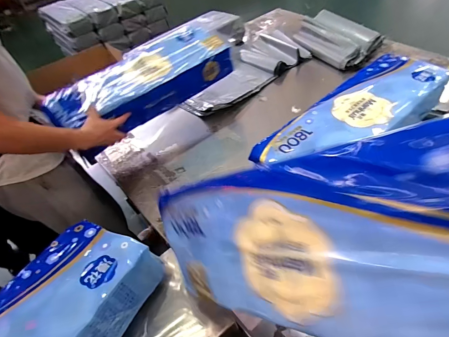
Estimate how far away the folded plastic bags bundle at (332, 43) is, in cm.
122.1
